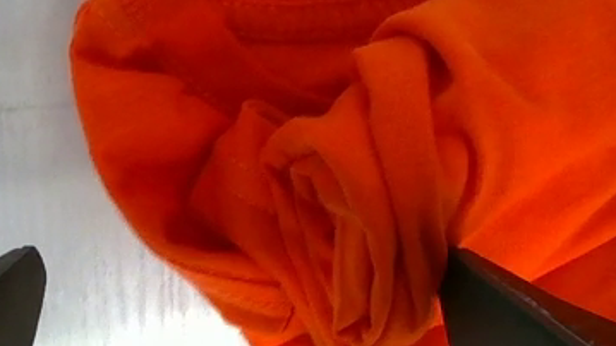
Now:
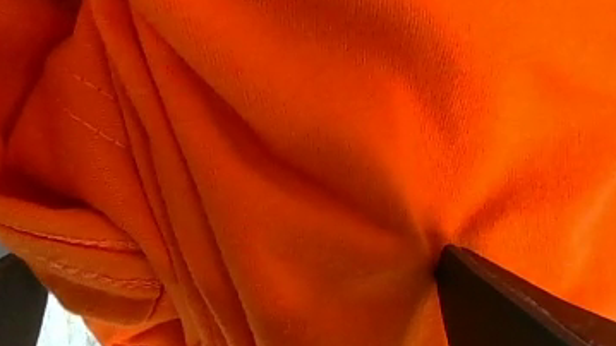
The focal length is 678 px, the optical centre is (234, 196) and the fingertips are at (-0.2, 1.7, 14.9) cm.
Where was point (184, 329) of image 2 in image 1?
[314, 342]
